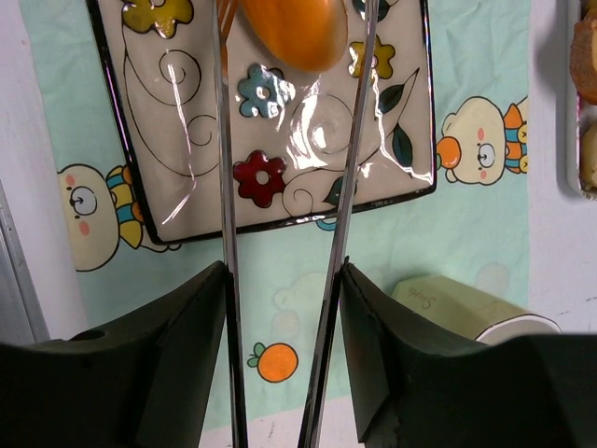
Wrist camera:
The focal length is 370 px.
(1) Work out how far the surface at 84,220 is from the camera's viewpoint. Roughly is fine.
Solution: Around 25 centimetres.
(2) If you measured straight from the surface at 362,306 to the surface at 277,223 with a ruler, what would you get? Roughly is fine.
Solution: Around 16 centimetres.
(3) Roughly how far is the surface at 489,331 from the surface at 467,301 in the actual scene? Roughly is fine.
Solution: Around 3 centimetres.
